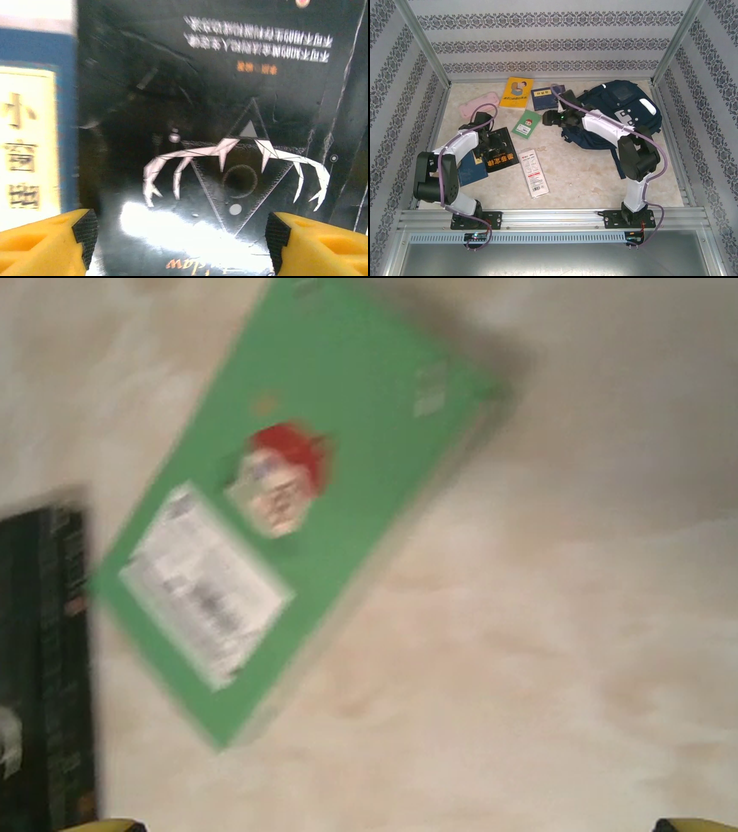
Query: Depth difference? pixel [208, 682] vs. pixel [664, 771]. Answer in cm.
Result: About 6.0 cm
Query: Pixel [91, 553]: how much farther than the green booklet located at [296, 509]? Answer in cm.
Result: About 6.4 cm
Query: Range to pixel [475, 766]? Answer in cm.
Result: About 19.3 cm
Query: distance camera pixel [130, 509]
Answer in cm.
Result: About 27.5 cm
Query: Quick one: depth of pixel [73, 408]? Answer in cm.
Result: About 30.0 cm
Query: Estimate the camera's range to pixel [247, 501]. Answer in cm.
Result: About 22.8 cm
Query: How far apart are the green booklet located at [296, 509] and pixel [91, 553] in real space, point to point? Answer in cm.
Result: About 11.3 cm
